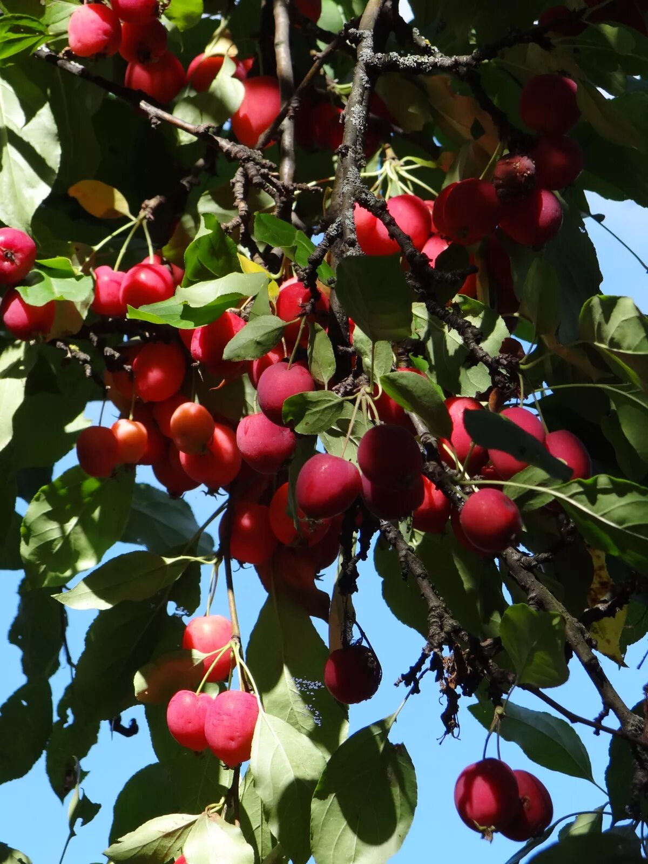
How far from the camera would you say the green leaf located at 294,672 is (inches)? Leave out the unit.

23.3

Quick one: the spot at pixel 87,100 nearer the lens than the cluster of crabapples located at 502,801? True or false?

False

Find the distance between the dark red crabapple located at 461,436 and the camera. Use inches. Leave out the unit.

20.0

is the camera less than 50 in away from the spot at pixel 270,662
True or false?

True

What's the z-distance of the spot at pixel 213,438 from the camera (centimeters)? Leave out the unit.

58.2

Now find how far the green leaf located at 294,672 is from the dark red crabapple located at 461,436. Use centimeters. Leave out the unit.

14.5

